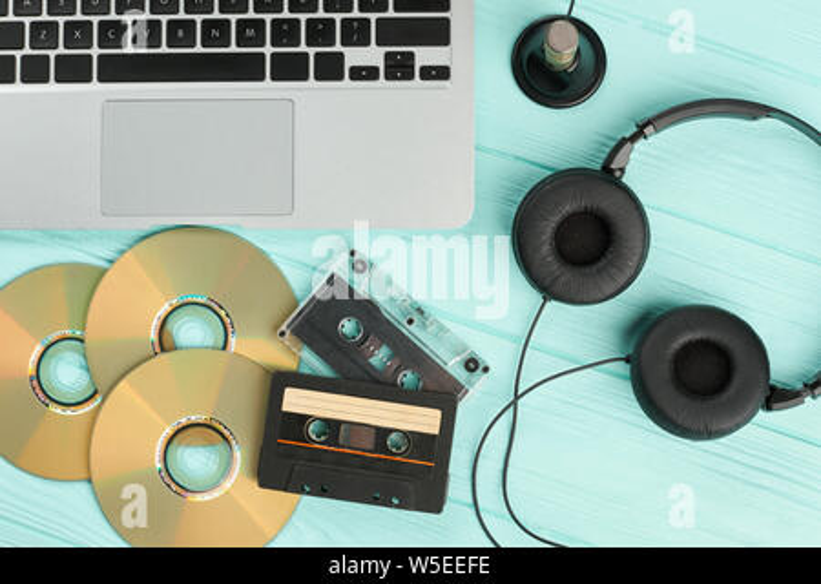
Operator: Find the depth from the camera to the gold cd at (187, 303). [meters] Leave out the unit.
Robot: 0.618
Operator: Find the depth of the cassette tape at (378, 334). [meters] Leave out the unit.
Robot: 0.621
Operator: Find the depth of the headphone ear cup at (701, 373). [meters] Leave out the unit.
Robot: 0.583
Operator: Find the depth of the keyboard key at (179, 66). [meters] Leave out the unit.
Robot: 0.579
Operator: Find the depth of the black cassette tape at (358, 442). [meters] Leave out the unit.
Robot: 0.612
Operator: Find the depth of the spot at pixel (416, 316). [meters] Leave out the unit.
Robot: 0.616
